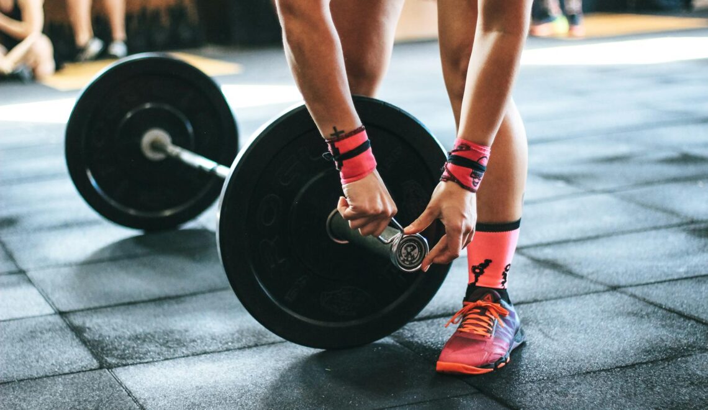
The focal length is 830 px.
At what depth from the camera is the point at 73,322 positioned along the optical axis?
1.75 meters

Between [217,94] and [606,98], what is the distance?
2.56 meters

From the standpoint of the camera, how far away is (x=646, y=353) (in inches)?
57.1

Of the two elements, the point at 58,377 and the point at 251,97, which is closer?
the point at 58,377

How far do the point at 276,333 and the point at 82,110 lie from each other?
1129mm

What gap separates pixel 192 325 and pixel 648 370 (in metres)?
0.89

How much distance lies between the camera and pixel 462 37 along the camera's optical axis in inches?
56.3

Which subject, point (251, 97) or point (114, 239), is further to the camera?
point (251, 97)

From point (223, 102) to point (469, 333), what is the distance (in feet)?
3.97

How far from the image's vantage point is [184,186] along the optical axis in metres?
2.38

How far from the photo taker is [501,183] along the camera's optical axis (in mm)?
1451

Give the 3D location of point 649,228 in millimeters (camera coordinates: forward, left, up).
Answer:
(2205, -785, -63)

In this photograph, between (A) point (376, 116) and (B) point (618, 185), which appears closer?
(A) point (376, 116)

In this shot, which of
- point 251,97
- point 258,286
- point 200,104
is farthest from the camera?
point 251,97

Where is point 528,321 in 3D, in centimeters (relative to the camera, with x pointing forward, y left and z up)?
(164, -34, -23)

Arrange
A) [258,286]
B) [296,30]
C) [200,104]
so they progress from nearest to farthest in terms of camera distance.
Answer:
1. [296,30]
2. [258,286]
3. [200,104]

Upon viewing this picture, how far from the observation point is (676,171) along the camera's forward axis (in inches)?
109

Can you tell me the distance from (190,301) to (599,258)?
97 centimetres

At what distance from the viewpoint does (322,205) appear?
1.46 metres

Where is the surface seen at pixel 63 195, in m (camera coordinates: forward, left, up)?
(2.88, 1.01, 0.03)

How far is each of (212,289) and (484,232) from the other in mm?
736

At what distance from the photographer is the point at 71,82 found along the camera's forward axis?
5766 millimetres

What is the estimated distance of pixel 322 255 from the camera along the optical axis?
57.9 inches
